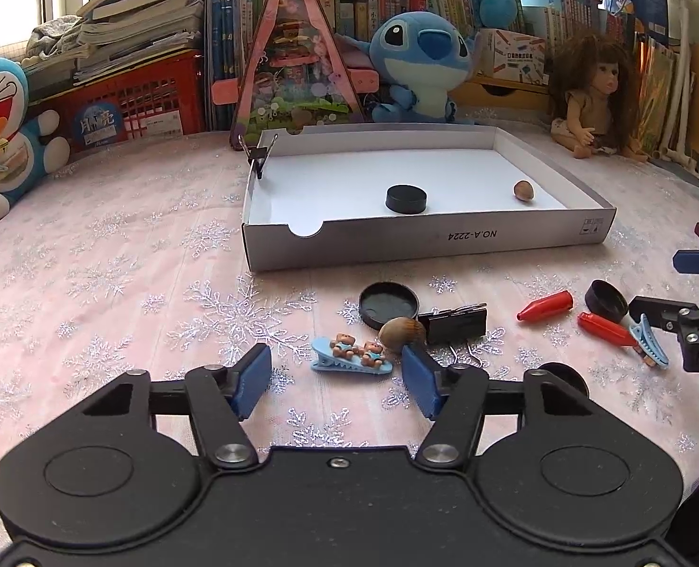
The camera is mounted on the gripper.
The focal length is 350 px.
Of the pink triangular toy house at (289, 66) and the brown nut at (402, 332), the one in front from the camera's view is the brown nut.
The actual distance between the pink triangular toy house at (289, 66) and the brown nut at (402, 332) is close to 0.387m.
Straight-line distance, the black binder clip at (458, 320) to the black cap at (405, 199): 0.134m.
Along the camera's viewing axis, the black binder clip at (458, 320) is 0.176m out.
